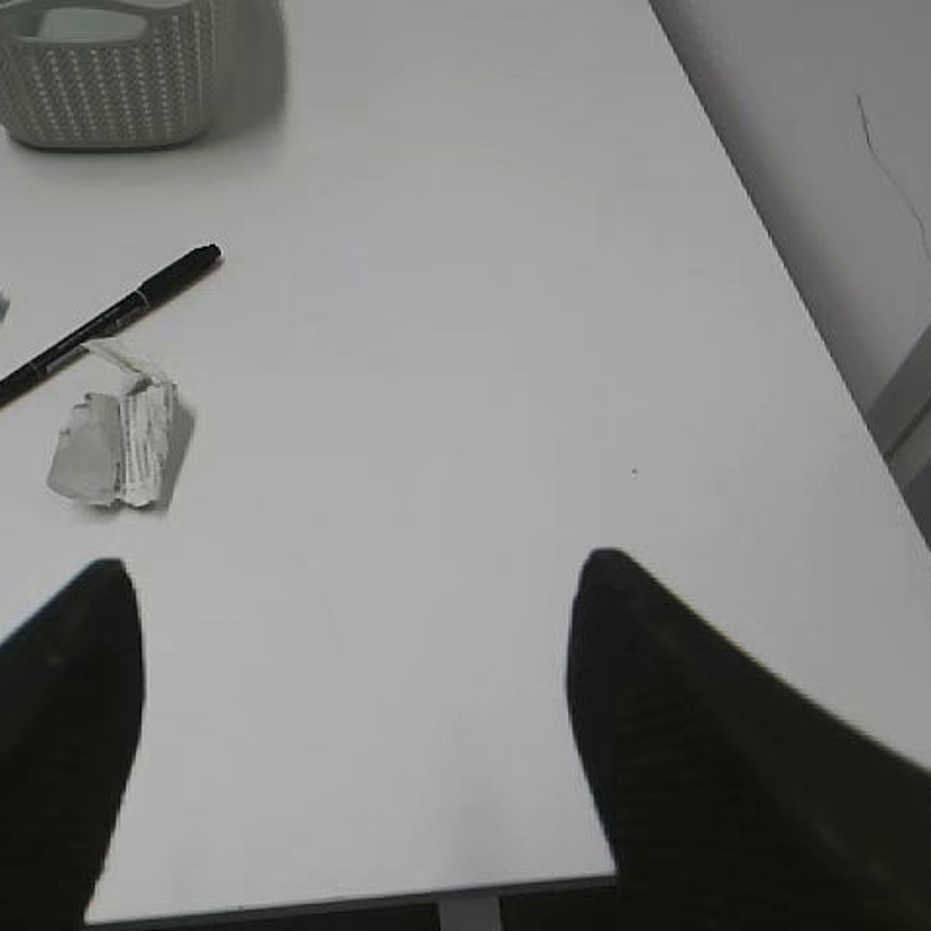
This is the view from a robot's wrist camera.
Give the distance from the end effector fingertips to the pen holder at (94,76). Round it.
~44 cm
